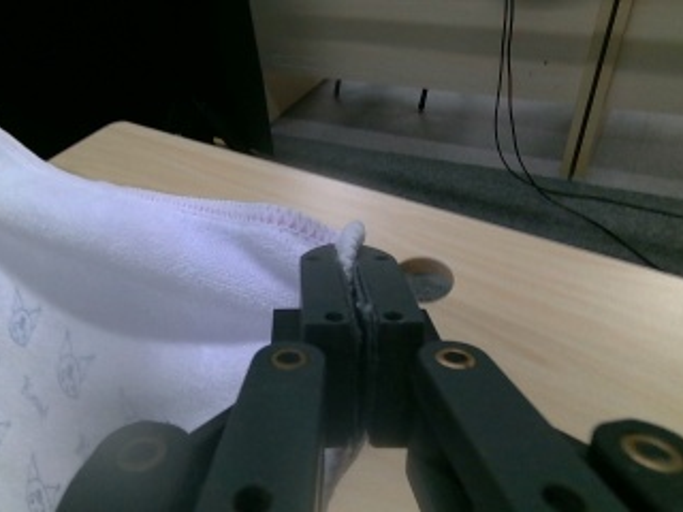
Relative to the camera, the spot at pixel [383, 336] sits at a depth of 7.9 centimetres.
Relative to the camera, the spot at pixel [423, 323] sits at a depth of 8.0 centimetres.
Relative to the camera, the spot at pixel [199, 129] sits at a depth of 132.6 centimetres.
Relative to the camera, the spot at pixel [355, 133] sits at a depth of 179.1 centimetres.
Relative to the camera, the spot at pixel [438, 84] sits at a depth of 144.1 centimetres.
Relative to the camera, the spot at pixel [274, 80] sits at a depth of 187.7 centimetres.
